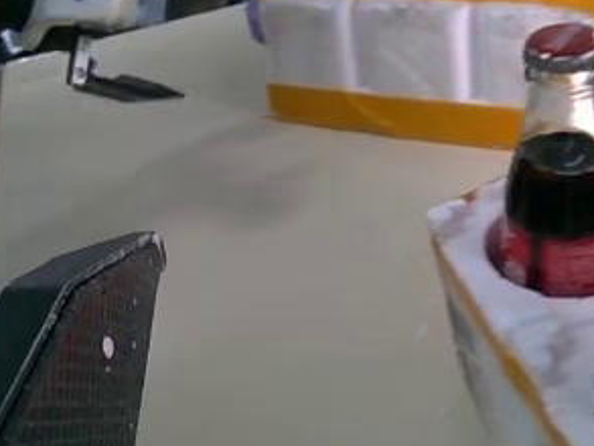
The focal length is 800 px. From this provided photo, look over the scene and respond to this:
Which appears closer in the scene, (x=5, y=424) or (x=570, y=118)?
(x=5, y=424)

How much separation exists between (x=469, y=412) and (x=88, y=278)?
313 mm

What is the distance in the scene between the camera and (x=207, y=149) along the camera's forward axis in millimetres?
611

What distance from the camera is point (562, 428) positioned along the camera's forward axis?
23.8 cm

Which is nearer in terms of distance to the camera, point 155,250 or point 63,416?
point 63,416

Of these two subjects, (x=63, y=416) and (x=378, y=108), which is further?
(x=378, y=108)

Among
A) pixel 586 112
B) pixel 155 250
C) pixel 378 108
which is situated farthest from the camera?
pixel 378 108

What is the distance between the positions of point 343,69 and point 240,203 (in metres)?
0.12

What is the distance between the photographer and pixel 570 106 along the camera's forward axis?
274 millimetres

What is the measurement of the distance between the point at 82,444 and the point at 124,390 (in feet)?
0.04

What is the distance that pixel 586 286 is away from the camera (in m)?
0.29

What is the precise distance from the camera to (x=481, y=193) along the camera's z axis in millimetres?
342

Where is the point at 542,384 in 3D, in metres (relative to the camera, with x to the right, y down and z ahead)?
(0.078, 0.051, 0.252)

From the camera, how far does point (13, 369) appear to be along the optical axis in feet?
0.22

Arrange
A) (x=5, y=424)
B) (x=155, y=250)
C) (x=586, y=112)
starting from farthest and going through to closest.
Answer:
(x=586, y=112) > (x=155, y=250) > (x=5, y=424)

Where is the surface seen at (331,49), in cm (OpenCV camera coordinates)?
(2.3, -11.6, 53.5)

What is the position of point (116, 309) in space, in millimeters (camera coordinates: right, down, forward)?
(-19, 9, 86)

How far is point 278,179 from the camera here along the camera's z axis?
0.56 m

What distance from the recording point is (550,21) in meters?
0.47

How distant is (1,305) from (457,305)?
26.5 cm

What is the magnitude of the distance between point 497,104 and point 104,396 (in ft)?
1.51

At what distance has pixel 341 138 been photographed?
58.3 cm

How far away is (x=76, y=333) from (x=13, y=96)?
71.7 centimetres
